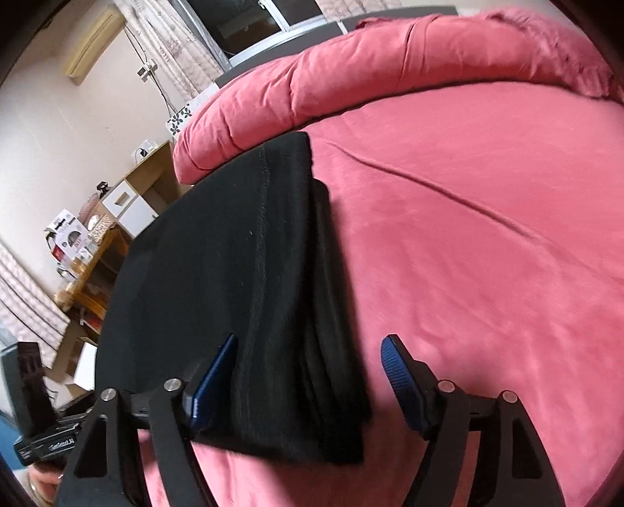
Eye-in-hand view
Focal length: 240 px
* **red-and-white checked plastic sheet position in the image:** can't see any red-and-white checked plastic sheet
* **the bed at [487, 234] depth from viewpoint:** 13 centimeters
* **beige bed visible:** no
